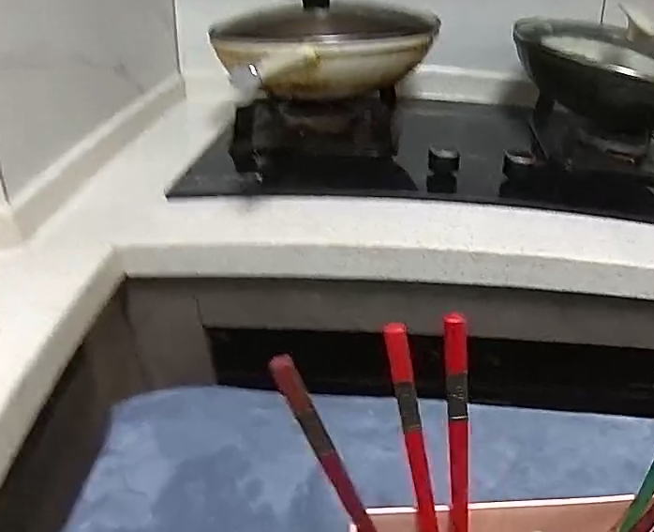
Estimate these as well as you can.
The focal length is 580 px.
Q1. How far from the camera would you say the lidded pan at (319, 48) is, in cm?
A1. around 66.6 cm

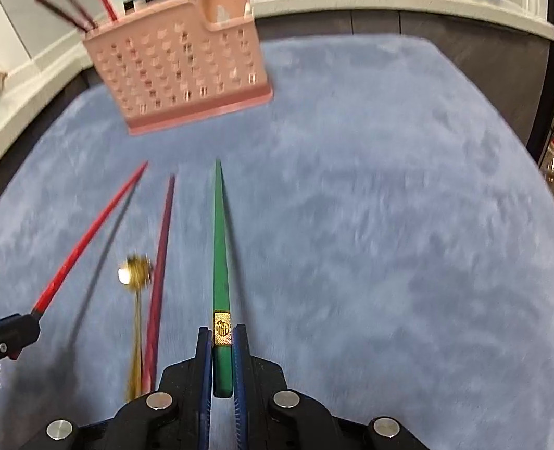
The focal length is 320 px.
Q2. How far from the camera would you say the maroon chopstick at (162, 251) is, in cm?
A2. around 23.8 cm

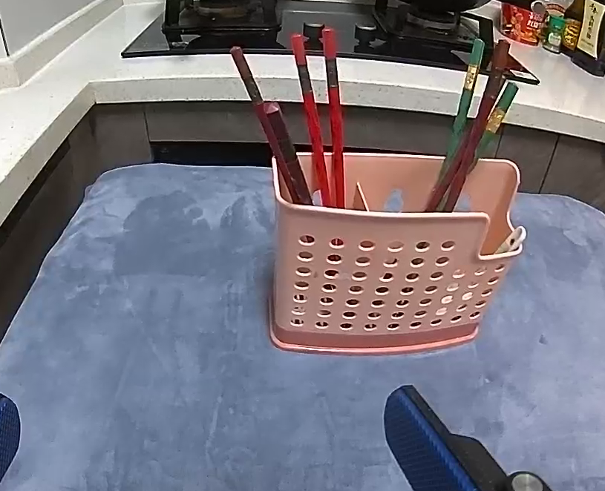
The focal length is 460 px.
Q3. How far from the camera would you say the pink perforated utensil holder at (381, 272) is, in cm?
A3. around 30.4 cm

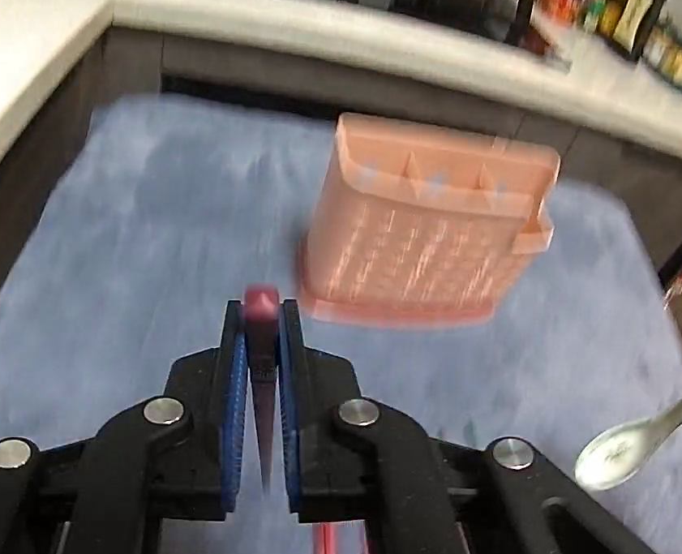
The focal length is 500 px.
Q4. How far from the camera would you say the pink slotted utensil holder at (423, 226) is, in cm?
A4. around 33.1 cm

